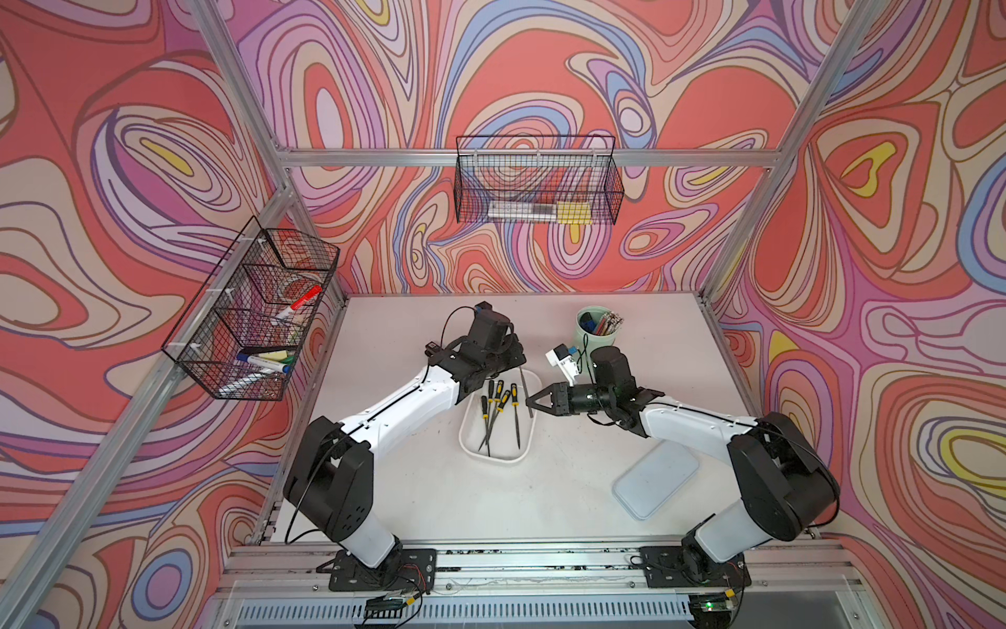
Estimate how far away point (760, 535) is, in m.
0.51
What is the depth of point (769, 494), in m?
0.45
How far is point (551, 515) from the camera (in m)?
0.82
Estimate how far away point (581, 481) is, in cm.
86.9
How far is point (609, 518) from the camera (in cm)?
81.6
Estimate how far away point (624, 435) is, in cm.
68.5
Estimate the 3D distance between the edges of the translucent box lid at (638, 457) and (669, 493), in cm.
9.2
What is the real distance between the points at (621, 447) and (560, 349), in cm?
30.4
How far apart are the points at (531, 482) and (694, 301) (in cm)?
78.4
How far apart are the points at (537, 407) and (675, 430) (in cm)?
29.0
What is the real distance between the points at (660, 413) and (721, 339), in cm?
70.9
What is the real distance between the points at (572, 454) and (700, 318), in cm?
62.3
